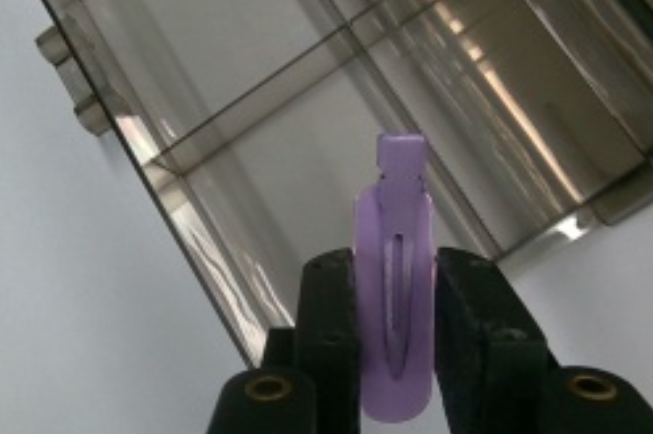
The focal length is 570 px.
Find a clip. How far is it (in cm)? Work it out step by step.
Pixel: (393, 248)
Edge pixels: (356, 278), (433, 278)
Apparent size = 433 - 356 = 77 px
Actual size ≈ 1.3 cm
Distance from the camera = focal length × actual size / apparent size = 570 × 1.3 / 77 = 9.6 cm
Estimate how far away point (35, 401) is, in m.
0.173
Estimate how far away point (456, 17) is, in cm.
16.3
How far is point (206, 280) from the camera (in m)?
0.167
